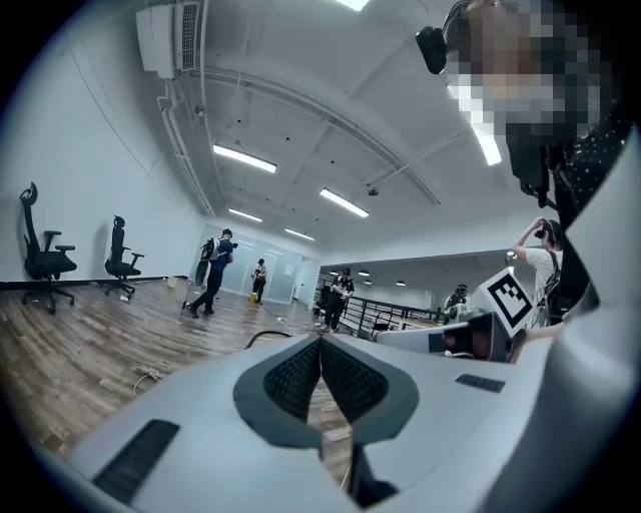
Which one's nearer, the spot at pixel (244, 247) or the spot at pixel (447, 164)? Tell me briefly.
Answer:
The spot at pixel (447, 164) is the nearer one.
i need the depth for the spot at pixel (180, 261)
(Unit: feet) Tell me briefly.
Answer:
I'd say 14.0 feet.
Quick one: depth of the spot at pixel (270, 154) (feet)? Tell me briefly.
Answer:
Close to 10.6 feet.
